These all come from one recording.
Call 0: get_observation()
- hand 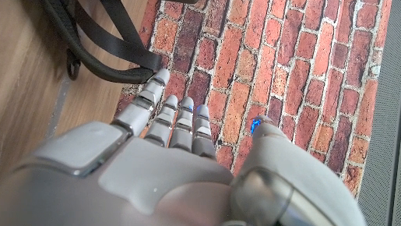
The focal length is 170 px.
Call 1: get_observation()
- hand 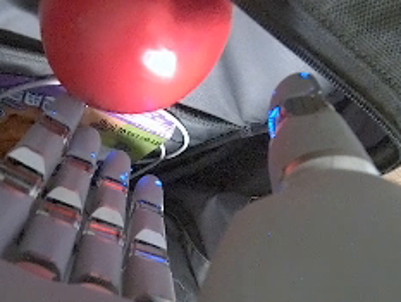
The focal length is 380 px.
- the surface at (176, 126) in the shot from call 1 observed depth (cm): 28.9
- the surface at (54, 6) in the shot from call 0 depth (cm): 15.0
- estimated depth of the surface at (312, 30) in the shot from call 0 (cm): 61.4
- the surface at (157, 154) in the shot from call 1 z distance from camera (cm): 32.7
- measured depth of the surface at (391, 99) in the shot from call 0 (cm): 114.5
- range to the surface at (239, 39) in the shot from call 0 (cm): 55.9
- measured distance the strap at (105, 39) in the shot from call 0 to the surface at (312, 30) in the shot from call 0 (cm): 67.5
